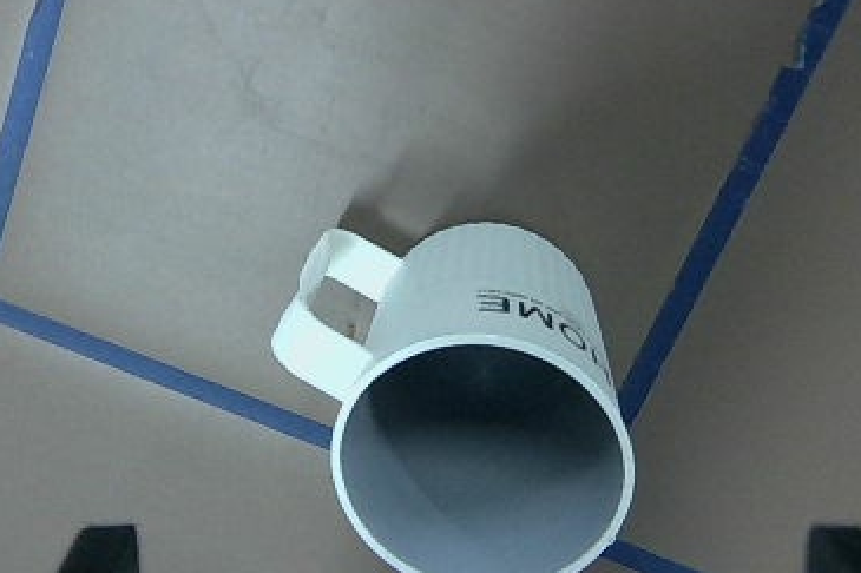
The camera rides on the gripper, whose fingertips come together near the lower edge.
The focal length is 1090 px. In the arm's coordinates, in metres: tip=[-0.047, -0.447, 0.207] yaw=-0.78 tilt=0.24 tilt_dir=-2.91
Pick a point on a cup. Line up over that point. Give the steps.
Cup: pixel (527, 510)
Going straight down, the gripper lands at: (499, 141)
Error right in the image ≈ 0.012 m
Error up in the image ≈ -0.095 m
Image right, in the arm's axes = (cos(yaw), sin(yaw)) = (cos(-0.78), sin(-0.78)) = (0.711, -0.703)
Image up, in the arm's axes = (-sin(yaw), cos(yaw)) = (0.703, 0.711)
Move = error right × image right + error up × image up = 0.012 × (0.711, -0.703) + (-0.095) × (0.703, 0.711) = (-0.058, -0.076) m
New position = tip + move = (-0.047, -0.447) + (-0.058, -0.076) = (-0.105, -0.523) m
Length of the move = √((-0.058)² + (-0.076)²) = 0.096 m
Lined up before moving (within 0.02 m)? 0.096 ≥ 0.02, so no
